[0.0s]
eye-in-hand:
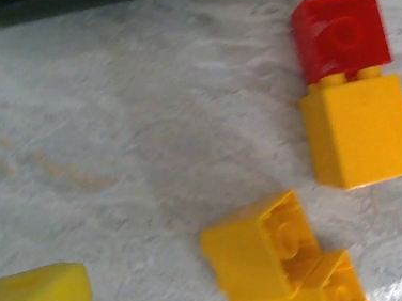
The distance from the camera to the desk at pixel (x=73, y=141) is 0.174 metres.
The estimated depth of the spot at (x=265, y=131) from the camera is 0.178 metres.
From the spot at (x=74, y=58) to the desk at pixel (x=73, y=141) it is 0.033 metres.
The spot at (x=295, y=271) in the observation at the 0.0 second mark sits 0.158 metres from the camera.
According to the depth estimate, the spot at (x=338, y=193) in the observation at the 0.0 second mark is 0.179 metres from the camera.
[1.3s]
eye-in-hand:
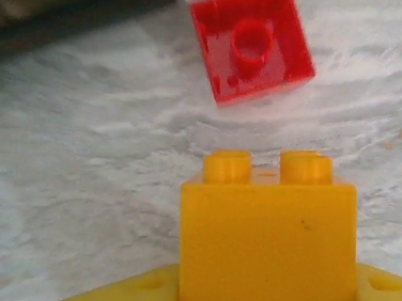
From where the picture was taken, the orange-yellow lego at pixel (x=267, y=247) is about 0.077 metres away.
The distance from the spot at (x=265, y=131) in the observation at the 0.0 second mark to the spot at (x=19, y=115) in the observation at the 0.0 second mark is 0.098 metres.
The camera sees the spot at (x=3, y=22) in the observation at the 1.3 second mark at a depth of 0.119 metres.
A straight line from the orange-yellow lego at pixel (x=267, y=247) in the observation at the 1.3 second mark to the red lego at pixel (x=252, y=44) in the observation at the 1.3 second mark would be 0.074 metres long.
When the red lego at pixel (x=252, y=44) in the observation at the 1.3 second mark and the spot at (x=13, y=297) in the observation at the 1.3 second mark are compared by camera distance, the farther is the spot at (x=13, y=297) in the observation at the 1.3 second mark.
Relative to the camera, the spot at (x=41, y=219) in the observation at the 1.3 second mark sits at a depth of 0.152 metres.
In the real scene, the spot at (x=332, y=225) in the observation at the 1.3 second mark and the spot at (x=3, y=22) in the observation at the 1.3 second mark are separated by 0.101 metres, point to point.
